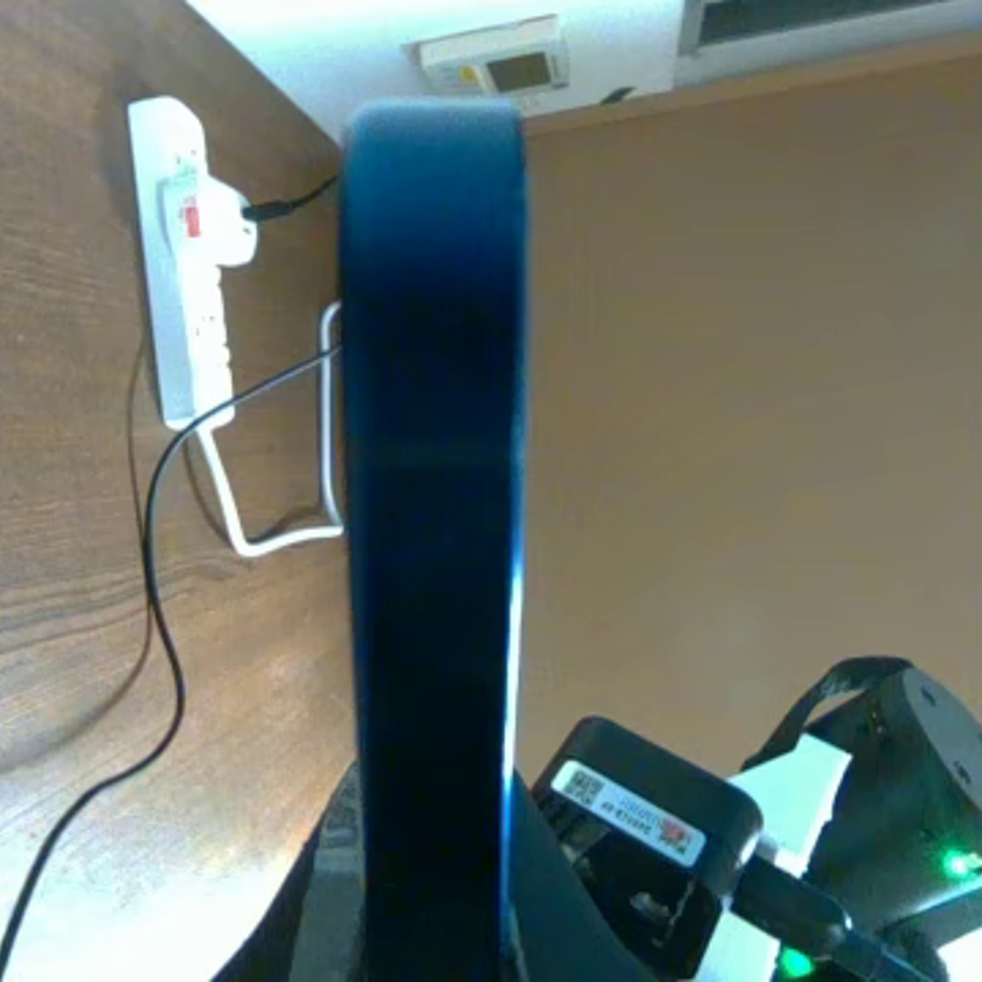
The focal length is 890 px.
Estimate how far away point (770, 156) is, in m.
0.908
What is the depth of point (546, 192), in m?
0.963
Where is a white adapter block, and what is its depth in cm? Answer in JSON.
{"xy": [186, 317], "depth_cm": 55.4}
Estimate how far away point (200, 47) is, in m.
0.659
